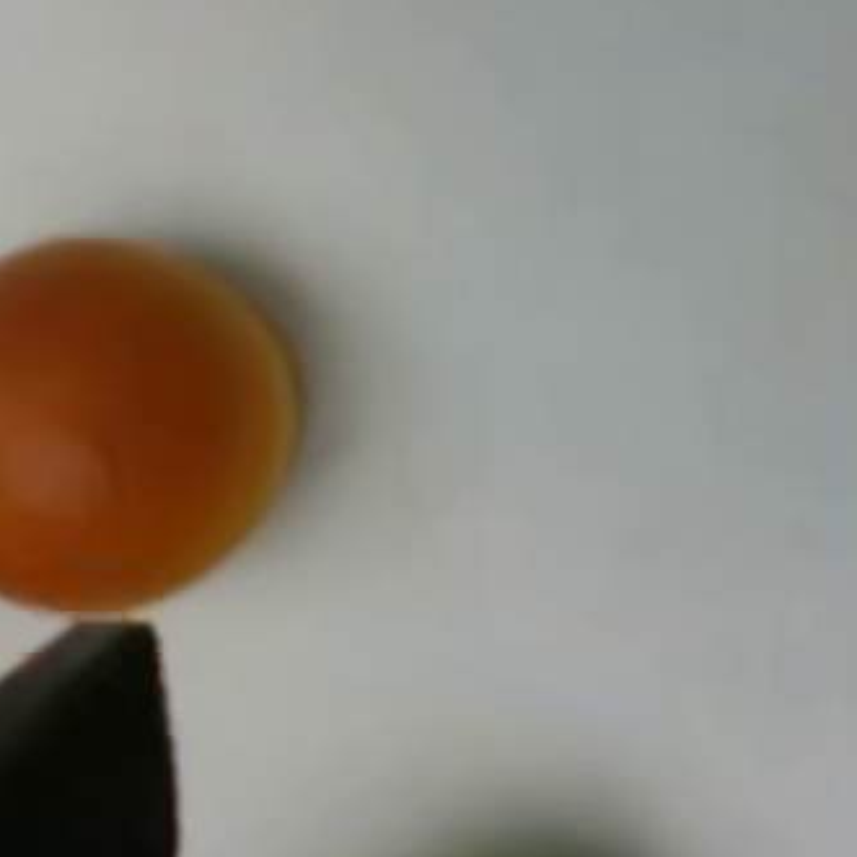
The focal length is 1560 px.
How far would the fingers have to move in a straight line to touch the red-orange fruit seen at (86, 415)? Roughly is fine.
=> 0.15 metres
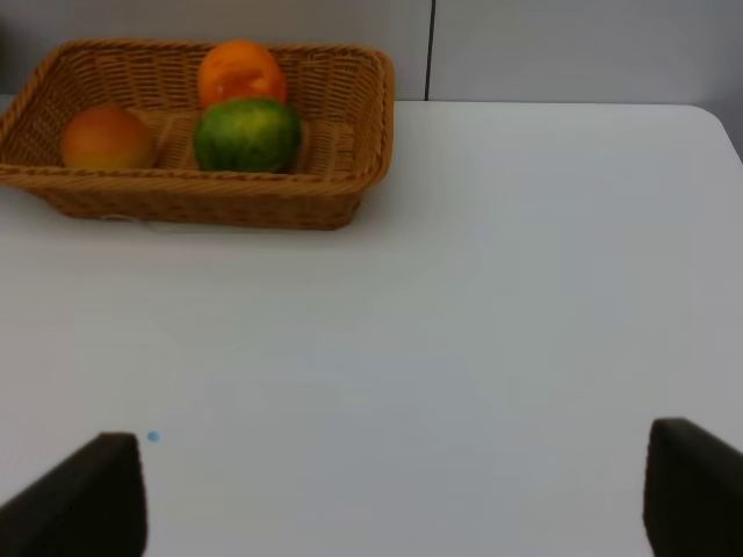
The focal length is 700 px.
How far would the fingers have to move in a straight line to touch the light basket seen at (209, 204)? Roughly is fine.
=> 0.42 metres
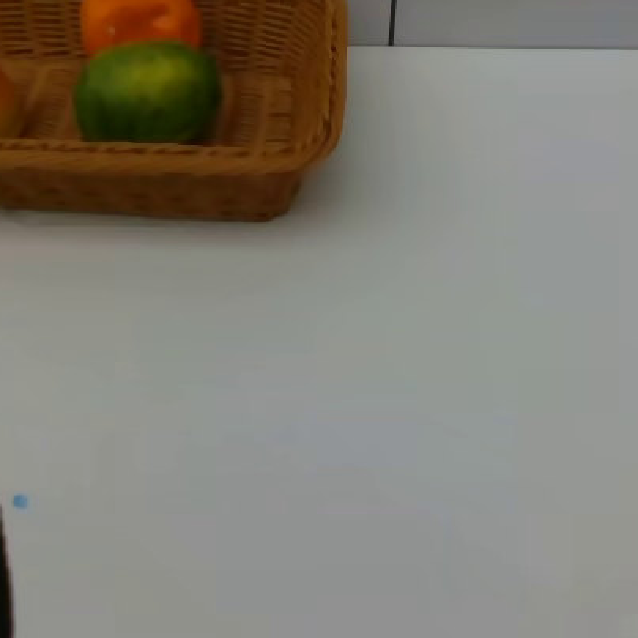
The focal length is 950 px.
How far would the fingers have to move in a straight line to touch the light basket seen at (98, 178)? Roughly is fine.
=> 0.41 metres
